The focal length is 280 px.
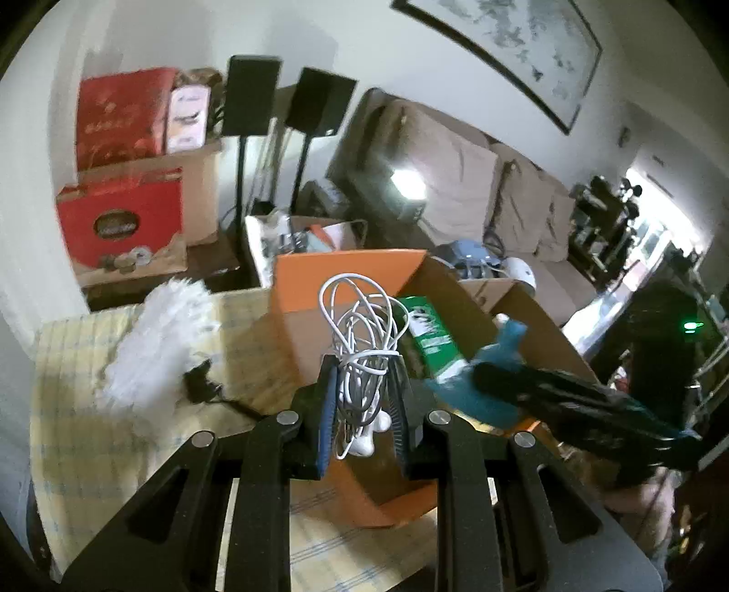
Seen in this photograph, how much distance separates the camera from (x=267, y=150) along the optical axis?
0.923 m

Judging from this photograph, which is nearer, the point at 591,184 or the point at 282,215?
the point at 282,215

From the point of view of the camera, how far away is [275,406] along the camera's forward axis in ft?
0.906

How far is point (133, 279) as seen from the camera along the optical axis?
1.663 ft

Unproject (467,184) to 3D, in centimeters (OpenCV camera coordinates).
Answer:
(42.9, -44.5, 103.3)

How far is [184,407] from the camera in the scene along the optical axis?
9.28 inches

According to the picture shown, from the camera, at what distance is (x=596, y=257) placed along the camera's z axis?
65.03 inches

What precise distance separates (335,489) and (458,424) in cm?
22.2

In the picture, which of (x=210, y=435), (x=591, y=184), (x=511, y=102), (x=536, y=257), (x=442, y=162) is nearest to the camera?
(x=210, y=435)

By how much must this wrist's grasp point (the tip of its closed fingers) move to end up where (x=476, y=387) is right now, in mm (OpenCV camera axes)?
(72, 24, 30)

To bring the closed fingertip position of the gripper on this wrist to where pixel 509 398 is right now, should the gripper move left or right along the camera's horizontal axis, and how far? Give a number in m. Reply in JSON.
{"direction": "right", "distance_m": 0.087}

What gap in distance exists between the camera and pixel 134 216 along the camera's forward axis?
42.3cm

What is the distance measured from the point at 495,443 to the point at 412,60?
1279 millimetres

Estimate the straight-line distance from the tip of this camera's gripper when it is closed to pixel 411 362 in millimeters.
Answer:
253

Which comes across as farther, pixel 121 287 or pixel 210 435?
pixel 121 287

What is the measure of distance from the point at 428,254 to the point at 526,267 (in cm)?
81.5

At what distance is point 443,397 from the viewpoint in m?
0.183

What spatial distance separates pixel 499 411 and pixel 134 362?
1.001 ft

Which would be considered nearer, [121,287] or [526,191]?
[121,287]

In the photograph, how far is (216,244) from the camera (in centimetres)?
69.5

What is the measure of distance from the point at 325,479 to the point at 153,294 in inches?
10.62

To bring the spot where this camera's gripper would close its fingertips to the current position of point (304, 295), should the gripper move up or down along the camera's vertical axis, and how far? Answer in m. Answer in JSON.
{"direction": "up", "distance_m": 0.033}

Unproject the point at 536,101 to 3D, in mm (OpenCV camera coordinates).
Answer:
(1069, -1180, 1172)

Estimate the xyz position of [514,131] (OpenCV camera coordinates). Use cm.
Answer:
(90.1, -96.3, 128.8)

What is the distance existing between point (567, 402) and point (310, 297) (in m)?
0.323

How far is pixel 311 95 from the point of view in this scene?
69.1 centimetres

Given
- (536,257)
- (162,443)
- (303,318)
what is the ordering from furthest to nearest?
(536,257) > (303,318) > (162,443)
